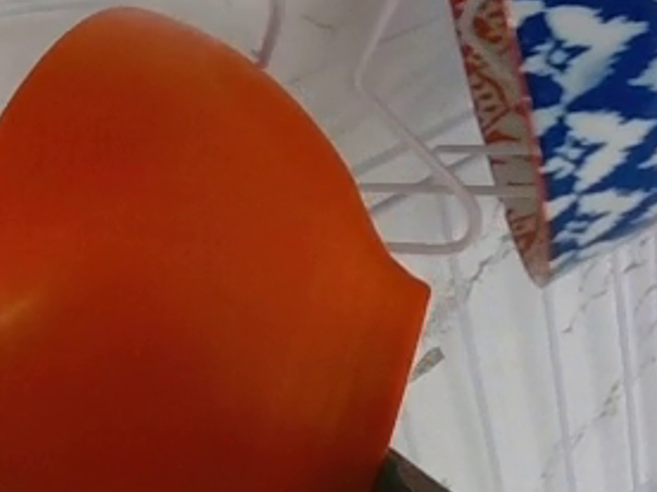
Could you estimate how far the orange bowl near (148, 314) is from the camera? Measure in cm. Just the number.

11.3

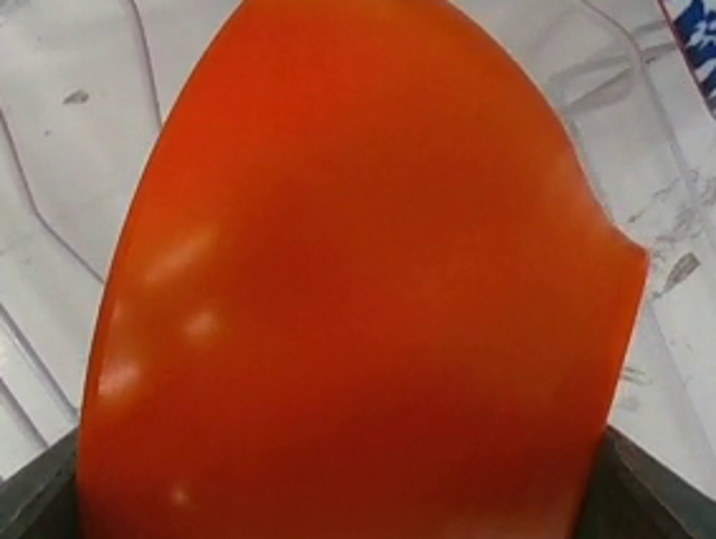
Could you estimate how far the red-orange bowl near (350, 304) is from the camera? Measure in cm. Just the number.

11.5

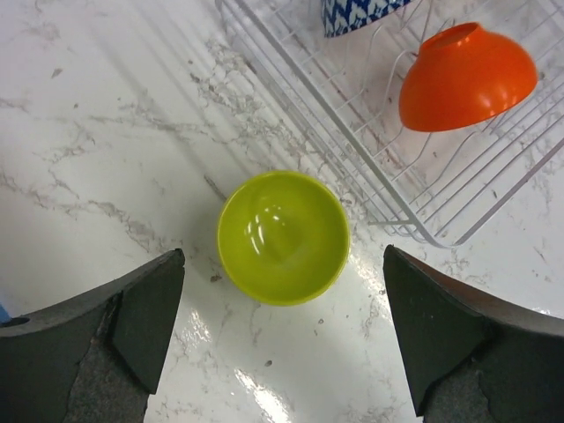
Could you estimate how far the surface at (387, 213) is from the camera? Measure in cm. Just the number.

36.5

